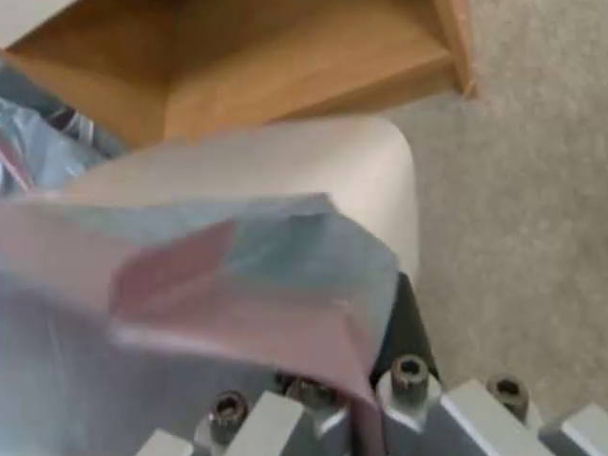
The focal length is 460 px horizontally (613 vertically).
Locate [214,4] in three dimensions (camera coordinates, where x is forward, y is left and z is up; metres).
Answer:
(0.634, 0.123, 0.232)

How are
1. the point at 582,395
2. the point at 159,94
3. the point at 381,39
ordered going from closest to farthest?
1. the point at 582,395
2. the point at 381,39
3. the point at 159,94

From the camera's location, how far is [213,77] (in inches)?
23.70

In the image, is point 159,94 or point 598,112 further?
point 159,94

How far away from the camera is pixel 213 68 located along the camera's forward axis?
0.606 m

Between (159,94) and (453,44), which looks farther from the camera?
(159,94)

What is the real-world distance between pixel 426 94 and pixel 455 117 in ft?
0.137

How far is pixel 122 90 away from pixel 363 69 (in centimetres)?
30.2

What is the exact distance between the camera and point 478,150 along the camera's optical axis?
47.3cm

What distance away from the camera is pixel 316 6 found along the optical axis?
0.545m

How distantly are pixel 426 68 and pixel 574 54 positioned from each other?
144 mm

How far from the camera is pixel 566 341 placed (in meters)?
0.398

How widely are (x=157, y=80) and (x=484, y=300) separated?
0.469m

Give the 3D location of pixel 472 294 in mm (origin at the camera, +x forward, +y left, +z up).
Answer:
(445, -164, -48)

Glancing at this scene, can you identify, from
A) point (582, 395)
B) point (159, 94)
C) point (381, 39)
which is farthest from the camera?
point (159, 94)

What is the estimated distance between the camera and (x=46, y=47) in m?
0.483

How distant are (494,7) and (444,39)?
0.304 feet

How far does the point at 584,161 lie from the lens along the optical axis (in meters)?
0.423

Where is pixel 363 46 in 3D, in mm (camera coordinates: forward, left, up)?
(501, -66, 150)

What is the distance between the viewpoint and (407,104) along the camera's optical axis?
53.0 cm

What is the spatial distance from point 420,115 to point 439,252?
0.124m

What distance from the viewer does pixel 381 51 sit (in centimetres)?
48.8
